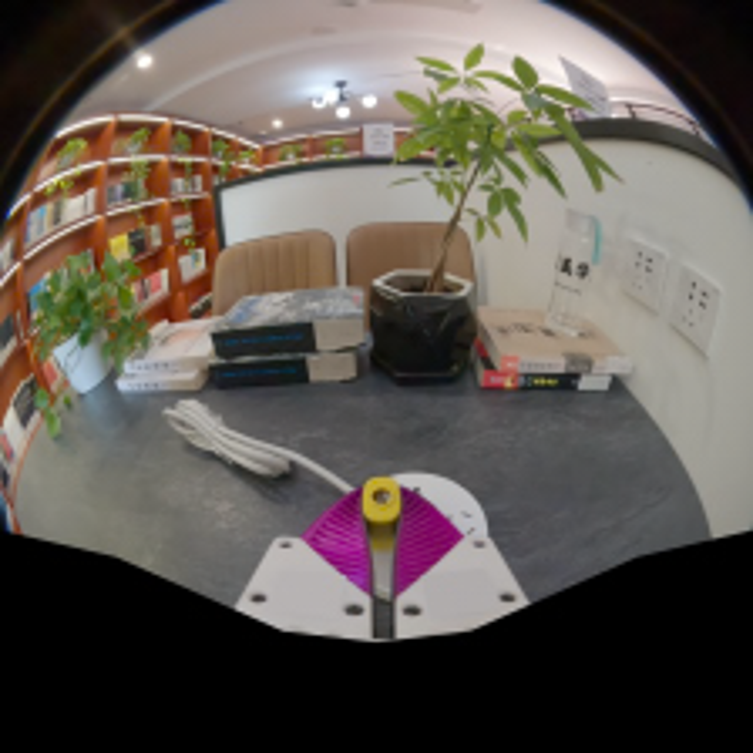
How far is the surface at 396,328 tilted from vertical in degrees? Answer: 2
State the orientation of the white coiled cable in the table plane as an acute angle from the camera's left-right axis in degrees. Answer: 23
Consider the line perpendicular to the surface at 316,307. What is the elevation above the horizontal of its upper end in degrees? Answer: 88
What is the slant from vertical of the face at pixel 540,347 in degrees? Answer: 88
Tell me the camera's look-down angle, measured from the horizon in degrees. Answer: 34
